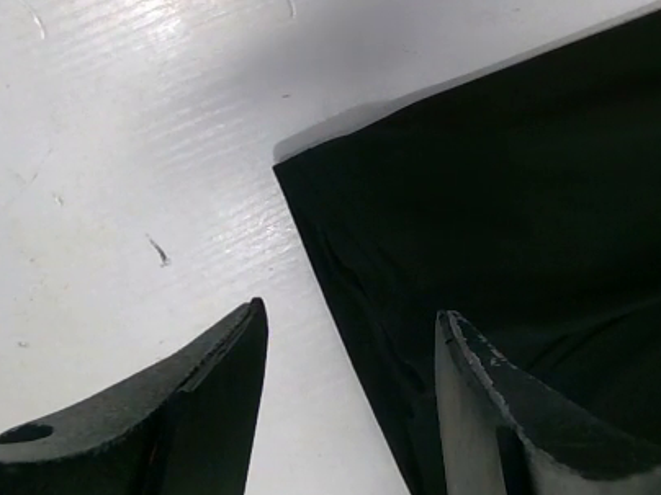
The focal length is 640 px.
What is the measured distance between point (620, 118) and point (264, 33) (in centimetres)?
13.3

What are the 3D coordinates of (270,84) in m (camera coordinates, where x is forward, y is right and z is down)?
(0.225, -0.020, -0.057)

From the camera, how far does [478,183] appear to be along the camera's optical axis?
0.240 meters

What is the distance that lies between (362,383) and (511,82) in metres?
0.138

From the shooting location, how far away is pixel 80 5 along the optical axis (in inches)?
8.37

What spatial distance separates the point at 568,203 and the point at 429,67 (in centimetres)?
7.7

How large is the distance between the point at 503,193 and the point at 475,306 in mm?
49

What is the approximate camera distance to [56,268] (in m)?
0.251

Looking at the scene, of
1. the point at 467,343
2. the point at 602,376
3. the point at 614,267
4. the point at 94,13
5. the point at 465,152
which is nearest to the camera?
the point at 467,343

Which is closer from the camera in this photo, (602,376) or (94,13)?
(94,13)

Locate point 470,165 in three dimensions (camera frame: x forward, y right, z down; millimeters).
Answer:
(236, 52, -31)

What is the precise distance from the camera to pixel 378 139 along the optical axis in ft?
0.760

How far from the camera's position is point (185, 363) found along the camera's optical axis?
0.106 m

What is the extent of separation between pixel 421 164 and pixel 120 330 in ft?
0.450

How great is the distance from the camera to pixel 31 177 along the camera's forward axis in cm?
23.6

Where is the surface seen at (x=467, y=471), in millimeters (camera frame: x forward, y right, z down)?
(99, 21, 35)

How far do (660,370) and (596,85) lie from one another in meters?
0.138

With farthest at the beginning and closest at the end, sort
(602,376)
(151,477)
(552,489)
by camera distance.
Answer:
(602,376)
(151,477)
(552,489)

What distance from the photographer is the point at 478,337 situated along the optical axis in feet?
0.390

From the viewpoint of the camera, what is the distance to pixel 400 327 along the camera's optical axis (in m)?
0.263

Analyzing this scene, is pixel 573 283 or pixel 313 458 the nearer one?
pixel 573 283

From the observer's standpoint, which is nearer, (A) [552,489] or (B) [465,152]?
(A) [552,489]

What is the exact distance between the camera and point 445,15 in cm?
21.7
